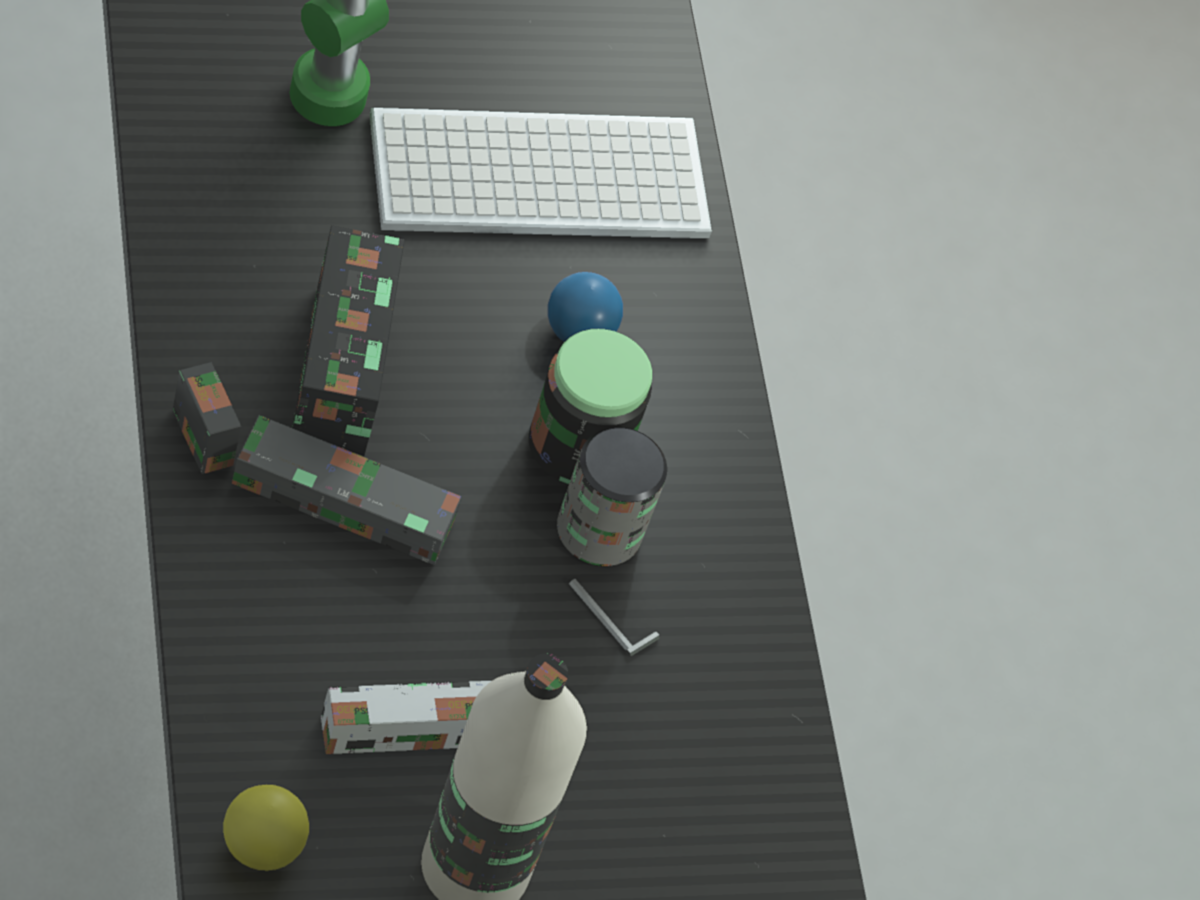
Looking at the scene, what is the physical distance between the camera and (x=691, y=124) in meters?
3.33

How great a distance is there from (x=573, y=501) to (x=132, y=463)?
3.497 ft

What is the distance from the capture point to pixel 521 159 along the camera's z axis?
3.26 metres

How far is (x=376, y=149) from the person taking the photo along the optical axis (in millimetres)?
3241

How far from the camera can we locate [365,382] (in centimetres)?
299.8

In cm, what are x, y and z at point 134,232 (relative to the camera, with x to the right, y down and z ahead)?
(-40.7, -19.0, 315.4)

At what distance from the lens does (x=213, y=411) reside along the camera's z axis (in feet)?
9.82

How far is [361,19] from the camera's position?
3.16 metres

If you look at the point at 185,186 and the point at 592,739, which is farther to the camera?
the point at 185,186

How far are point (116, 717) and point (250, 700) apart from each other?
89.3 centimetres

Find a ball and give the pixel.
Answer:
(266, 827)

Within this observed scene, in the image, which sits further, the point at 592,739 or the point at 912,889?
the point at 912,889

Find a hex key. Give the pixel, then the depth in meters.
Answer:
(610, 625), 3.019 meters

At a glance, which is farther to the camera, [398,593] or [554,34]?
[554,34]

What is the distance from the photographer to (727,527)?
3105 mm

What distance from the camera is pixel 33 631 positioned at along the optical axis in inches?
150.27

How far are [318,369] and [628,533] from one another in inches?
11.50

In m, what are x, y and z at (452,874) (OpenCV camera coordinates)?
(-0.115, 0.331, 2.813)

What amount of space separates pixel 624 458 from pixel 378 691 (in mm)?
289
